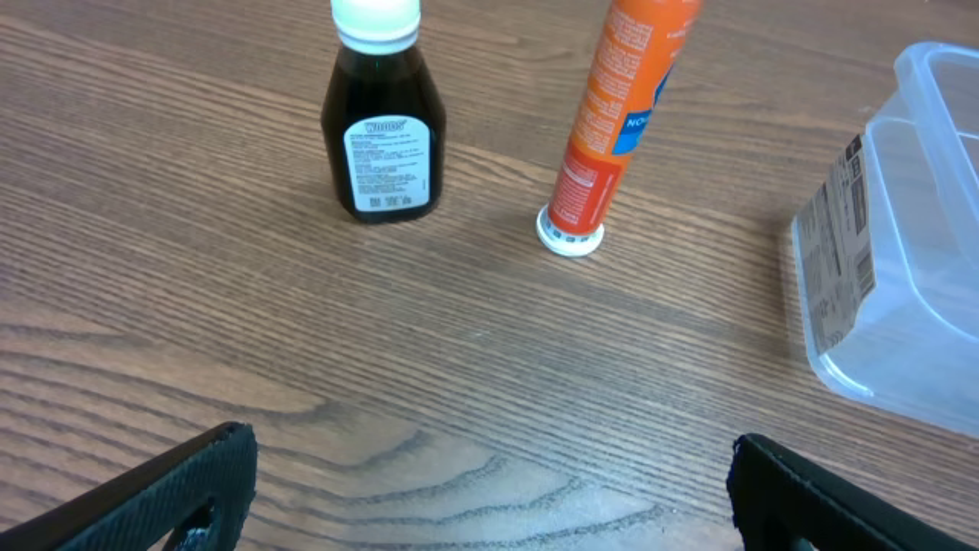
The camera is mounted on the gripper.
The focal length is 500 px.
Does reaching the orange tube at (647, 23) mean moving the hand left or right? right
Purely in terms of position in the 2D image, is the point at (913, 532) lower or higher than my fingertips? lower
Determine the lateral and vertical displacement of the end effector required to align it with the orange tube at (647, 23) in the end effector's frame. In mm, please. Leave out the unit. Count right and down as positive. 49, -75
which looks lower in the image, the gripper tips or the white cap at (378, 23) the gripper tips
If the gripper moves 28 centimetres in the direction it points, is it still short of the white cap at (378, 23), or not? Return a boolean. false
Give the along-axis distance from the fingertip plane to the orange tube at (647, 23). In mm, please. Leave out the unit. 101
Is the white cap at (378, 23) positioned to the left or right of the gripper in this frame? left
